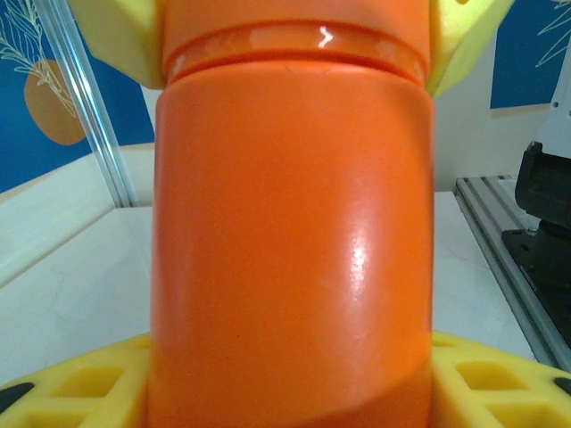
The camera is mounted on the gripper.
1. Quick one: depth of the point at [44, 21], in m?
Depth: 0.666 m.
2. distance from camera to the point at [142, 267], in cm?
The camera is 53.9 cm from the point at [142, 267].
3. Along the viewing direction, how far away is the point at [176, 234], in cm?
It's roughly 5.8 cm from the lens.
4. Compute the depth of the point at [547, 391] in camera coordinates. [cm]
About 5.7 cm.
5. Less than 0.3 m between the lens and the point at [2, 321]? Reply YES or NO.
NO.
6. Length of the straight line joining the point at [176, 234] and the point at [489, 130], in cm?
Looks like 68.6 cm.
